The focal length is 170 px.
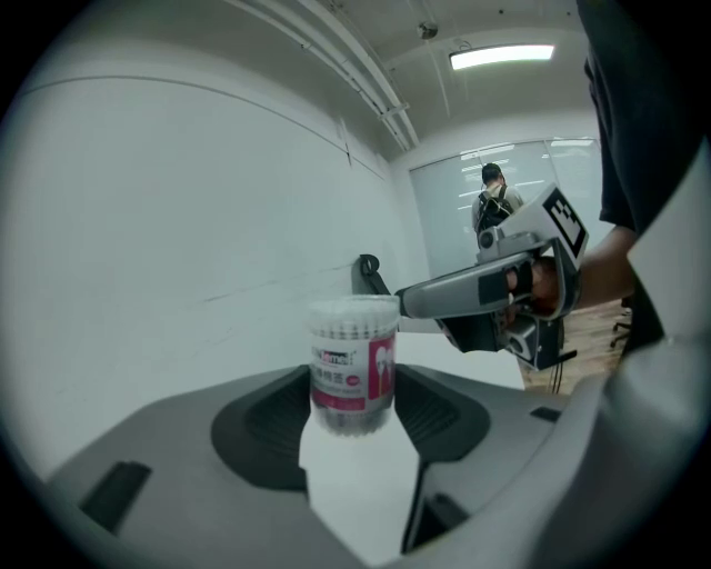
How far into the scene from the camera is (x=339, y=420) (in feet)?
0.262

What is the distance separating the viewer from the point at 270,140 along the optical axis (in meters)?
0.716

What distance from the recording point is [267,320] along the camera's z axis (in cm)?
67.5

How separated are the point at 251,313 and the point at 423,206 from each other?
267.1 cm

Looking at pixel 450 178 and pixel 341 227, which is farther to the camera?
pixel 450 178

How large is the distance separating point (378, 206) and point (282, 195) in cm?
128.3

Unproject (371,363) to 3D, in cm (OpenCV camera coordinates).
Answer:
(0.8, 4.0, 7.8)

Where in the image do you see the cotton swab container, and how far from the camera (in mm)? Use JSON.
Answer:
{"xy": [353, 353], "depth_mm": 77}

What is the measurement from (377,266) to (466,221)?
180.7cm

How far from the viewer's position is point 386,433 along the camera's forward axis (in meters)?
0.266

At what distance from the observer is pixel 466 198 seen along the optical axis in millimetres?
2064

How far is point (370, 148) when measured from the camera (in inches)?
75.54

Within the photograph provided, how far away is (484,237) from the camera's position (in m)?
0.148

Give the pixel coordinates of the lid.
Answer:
[353,309]

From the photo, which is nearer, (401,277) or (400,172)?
(401,277)

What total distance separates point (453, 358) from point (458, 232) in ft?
7.964

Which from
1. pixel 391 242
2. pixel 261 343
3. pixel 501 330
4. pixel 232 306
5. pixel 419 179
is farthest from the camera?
pixel 419 179

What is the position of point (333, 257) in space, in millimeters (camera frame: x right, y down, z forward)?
(-137, -179, 1092)

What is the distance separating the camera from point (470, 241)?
217.8cm
